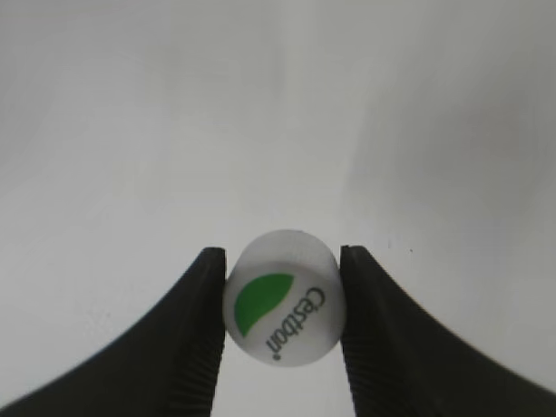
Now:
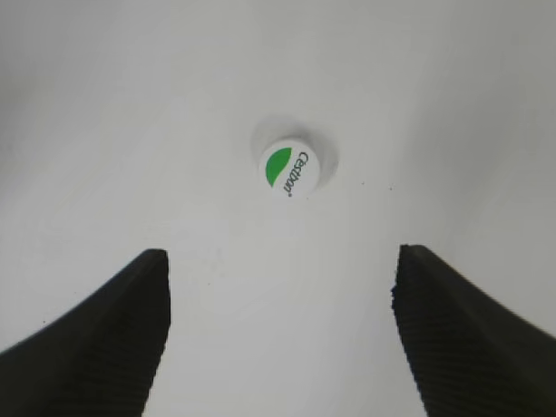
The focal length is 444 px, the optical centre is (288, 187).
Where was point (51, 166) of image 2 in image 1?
out of view
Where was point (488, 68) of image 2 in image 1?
out of view
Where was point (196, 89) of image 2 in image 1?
[155, 128]
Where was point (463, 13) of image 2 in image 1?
[526, 10]
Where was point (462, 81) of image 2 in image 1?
[523, 106]
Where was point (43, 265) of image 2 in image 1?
out of view
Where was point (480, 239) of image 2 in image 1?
[547, 317]
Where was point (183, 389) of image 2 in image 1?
out of view
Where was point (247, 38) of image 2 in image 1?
[220, 57]
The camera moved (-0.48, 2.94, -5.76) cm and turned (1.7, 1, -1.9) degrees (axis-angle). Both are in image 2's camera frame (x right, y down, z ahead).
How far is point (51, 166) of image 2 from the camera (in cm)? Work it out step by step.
Same point in image 1: out of view, so can't triangulate
Estimated depth ≈ 22.9 cm
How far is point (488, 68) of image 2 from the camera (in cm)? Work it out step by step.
Same point in image 1: out of view, so can't triangulate
Estimated depth ≈ 20.6 cm
